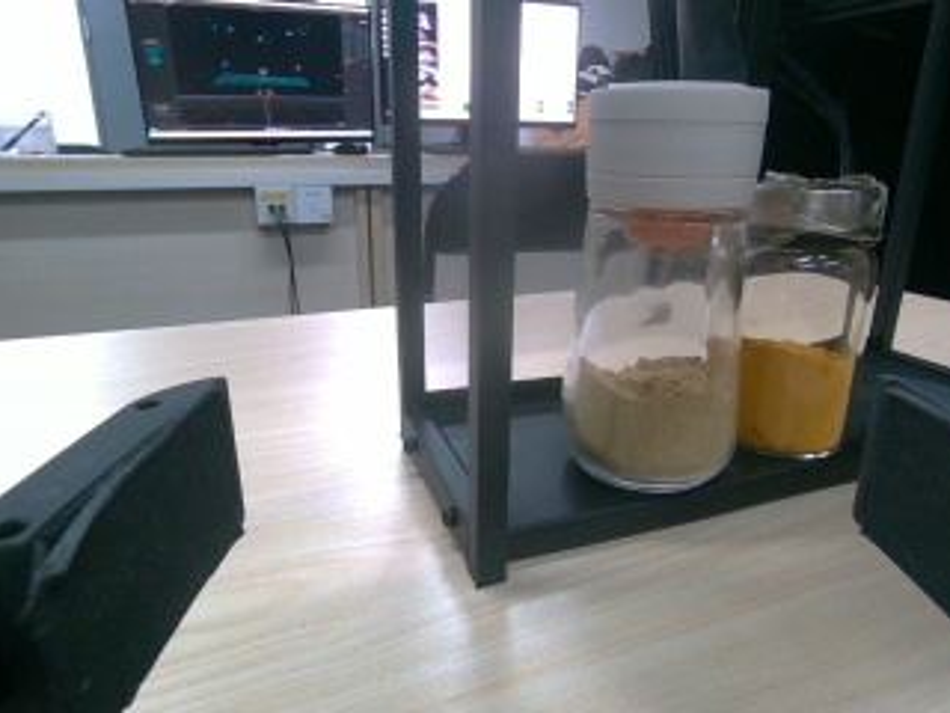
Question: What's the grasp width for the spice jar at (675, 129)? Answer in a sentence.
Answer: It measures about 6.0 centimetres.

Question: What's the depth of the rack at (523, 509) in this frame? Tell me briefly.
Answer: Somewhere near 25.9 centimetres.

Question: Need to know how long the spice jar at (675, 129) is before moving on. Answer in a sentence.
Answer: It comes to about 14.7 centimetres.

